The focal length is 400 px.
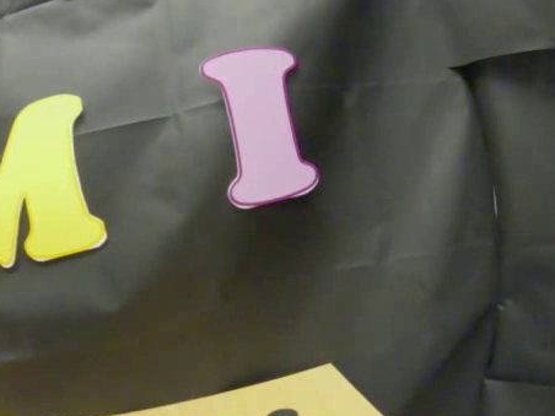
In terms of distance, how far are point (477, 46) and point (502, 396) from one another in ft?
2.929

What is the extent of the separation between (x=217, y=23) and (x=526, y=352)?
3.270 ft

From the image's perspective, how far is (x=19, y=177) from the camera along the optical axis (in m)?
0.600

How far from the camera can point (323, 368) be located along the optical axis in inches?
28.71

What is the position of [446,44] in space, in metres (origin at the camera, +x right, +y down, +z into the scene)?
(0.352, -0.420, 0.736)

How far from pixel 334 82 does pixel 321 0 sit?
21.6cm

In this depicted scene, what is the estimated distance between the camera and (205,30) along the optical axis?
27.34 inches

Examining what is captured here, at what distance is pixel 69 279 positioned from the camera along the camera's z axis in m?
0.616

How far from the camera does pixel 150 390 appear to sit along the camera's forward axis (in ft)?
2.178

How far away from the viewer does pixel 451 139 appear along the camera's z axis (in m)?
0.734

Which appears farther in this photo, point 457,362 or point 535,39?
point 457,362

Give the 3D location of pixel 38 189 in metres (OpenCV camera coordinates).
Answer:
(-0.421, -0.055, 0.608)

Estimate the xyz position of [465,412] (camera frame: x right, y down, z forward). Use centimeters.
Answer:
(47.1, 56.0, 76.8)

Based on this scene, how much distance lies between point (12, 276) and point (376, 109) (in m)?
0.770

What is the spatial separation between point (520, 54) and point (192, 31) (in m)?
0.626

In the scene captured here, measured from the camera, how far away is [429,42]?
745 mm

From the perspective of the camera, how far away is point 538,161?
62.4cm

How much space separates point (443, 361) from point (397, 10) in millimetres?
890

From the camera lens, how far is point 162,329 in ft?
2.166
